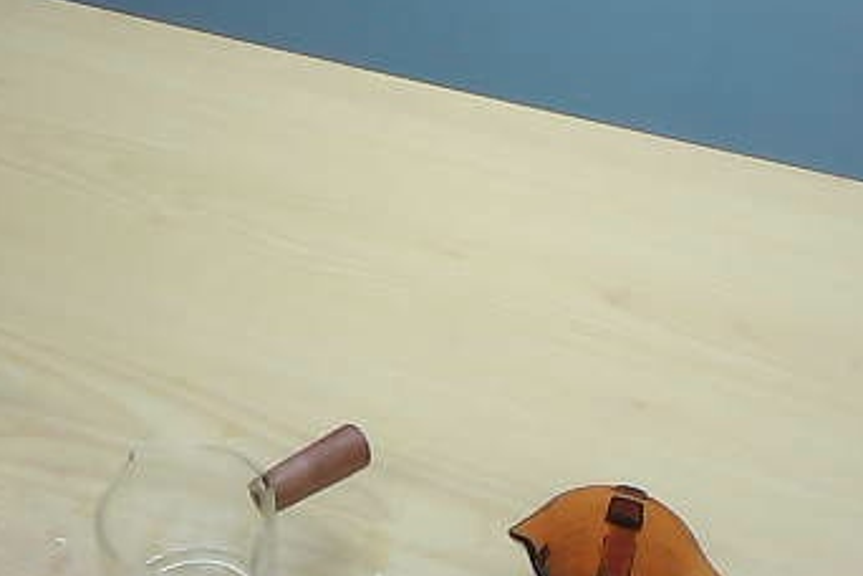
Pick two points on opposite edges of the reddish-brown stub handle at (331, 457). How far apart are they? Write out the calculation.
Actual span: about 4.1 cm
Endpoints: (271, 489), (368, 439)
Span in pixels = sqrt((368 - 271)^2 + (489 - 439)^2) = 109 px
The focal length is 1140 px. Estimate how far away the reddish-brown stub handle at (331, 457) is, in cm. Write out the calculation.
Depth = focal length * actual span / span in pixels = 1140 * 4.1 / 109 = 42.9 cm
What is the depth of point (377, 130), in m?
0.744
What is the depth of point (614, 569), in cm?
42.3
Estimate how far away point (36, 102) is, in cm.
73.6
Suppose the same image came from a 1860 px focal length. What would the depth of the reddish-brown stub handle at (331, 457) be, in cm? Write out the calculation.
Depth = focal length * actual span / span in pixels = 1860 * 4.1 / 109 = 70.0 cm
